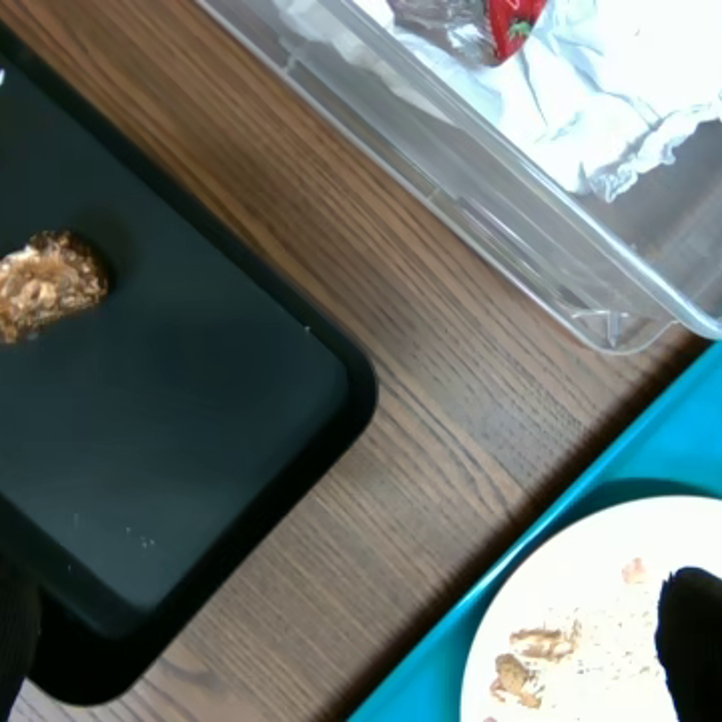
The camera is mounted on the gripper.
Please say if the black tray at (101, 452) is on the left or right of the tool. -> left
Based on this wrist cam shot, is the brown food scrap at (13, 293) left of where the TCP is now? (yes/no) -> Yes
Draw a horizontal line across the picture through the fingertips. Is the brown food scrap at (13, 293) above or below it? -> Above
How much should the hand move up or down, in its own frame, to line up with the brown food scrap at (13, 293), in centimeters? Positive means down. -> 2.2
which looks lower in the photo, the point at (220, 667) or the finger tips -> The point at (220, 667)
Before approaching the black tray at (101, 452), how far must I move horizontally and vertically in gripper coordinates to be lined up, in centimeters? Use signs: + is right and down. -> [-11.4, 9.5]
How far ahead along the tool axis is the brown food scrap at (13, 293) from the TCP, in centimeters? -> 18.6
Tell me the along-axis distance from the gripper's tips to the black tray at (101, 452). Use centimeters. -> 17.7
